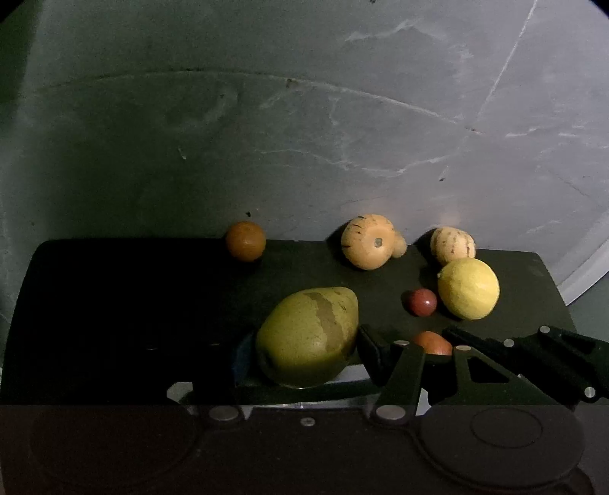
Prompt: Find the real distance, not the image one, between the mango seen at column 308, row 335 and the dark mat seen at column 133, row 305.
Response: Approx. 13.5 centimetres.

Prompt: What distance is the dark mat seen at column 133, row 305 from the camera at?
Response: Approx. 17.5 centimetres.

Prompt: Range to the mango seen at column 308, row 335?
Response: Approx. 12.7 centimetres.

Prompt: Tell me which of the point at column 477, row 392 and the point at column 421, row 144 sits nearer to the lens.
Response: The point at column 477, row 392.

